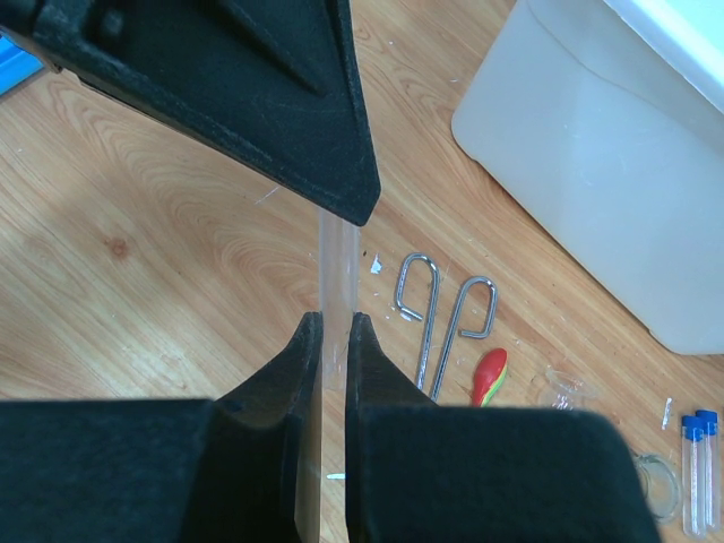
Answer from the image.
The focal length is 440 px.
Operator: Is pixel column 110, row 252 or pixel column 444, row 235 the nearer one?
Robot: Pixel column 110, row 252.
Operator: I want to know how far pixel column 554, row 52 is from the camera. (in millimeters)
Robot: 247 millimetres.
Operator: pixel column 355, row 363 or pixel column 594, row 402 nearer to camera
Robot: Pixel column 355, row 363.
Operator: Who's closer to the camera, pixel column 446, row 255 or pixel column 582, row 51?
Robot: Pixel column 582, row 51.
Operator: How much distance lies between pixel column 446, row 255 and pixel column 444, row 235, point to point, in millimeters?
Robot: 16 millimetres.
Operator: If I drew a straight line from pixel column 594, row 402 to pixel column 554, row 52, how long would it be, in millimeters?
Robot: 245 millimetres.
